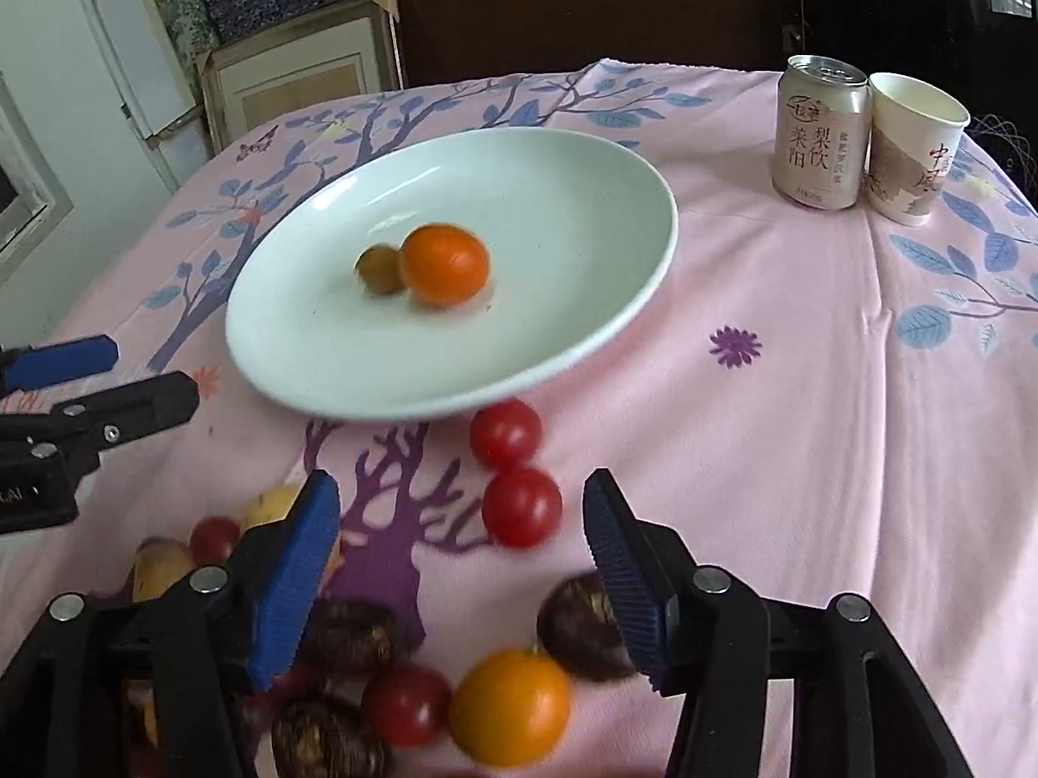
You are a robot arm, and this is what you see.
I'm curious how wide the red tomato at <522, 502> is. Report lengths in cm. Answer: approx. 2.8 centimeters
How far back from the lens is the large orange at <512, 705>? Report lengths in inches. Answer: approx. 4.7 inches
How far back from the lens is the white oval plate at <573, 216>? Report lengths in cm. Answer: approx. 29.6 centimeters
